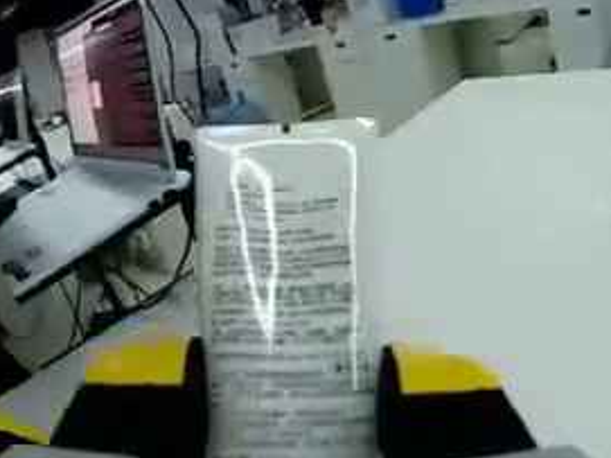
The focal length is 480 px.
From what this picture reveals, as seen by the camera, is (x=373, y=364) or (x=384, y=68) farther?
(x=384, y=68)

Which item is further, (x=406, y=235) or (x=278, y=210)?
(x=406, y=235)

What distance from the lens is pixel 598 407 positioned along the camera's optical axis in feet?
0.882

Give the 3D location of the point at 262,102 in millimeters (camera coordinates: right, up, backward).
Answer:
(-348, 1015, -3720)

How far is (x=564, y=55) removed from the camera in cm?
192.0

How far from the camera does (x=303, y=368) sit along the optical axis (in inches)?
4.30

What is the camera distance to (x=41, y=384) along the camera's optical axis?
1.560 ft

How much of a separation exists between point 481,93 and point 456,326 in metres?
0.733

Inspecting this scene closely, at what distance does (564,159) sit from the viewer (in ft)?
1.930

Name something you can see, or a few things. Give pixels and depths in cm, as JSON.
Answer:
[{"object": "white tube", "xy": [287, 386], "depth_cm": 10.8}]

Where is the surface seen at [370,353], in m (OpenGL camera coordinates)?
(0.016, -0.030, -0.111)

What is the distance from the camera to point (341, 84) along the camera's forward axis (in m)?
3.019

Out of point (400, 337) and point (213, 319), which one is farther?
point (400, 337)

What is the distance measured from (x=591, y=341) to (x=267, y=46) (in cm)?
354.3

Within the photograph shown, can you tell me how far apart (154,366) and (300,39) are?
134.49 inches

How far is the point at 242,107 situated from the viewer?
3540 millimetres

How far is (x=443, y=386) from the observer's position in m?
0.096

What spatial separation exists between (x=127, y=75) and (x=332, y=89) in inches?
105.12
